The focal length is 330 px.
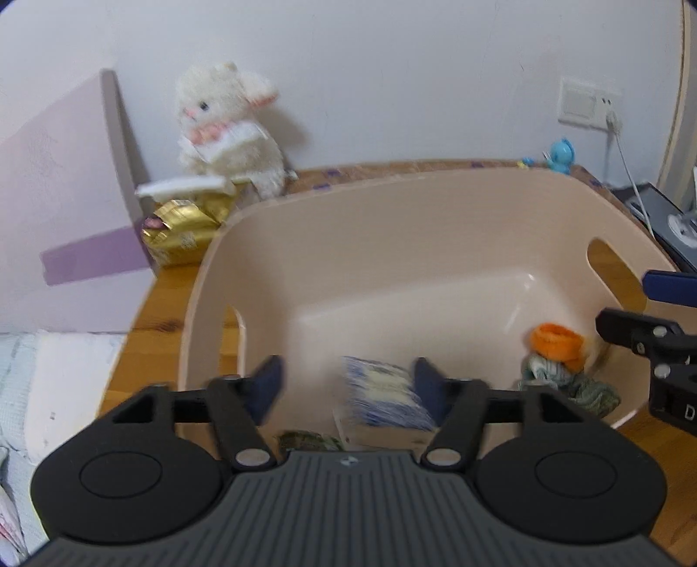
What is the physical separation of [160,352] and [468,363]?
29.5cm

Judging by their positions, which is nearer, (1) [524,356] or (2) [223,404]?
(2) [223,404]

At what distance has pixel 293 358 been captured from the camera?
0.27 m

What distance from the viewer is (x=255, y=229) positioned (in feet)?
0.75

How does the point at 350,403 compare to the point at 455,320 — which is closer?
the point at 350,403

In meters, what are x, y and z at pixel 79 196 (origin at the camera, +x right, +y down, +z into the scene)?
(-0.515, -0.168, 0.441)

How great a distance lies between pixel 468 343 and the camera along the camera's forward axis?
0.863 ft

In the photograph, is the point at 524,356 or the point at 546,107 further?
the point at 546,107

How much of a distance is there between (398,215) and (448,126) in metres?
0.35

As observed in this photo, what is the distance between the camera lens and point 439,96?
457 millimetres

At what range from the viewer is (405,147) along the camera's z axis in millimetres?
524

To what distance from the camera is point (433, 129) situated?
0.50 m

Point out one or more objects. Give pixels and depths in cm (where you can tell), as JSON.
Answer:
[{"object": "blue-and-white tissue pack", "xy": [384, 399]}, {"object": "beige plastic basket", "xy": [436, 210], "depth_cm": 25.2}, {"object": "gold tissue pack", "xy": [183, 227], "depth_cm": 35.8}, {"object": "white plush lamb", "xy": [227, 131], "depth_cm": 37.9}, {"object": "crumpled greenish cloth", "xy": [562, 380], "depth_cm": 19.2}]

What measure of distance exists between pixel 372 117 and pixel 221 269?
0.41 meters

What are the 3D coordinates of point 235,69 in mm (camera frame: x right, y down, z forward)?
(-158, -297, 358)

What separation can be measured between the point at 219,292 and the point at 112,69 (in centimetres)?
54.4

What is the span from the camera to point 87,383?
54.1 centimetres

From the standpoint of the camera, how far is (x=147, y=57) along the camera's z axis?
1.204ft
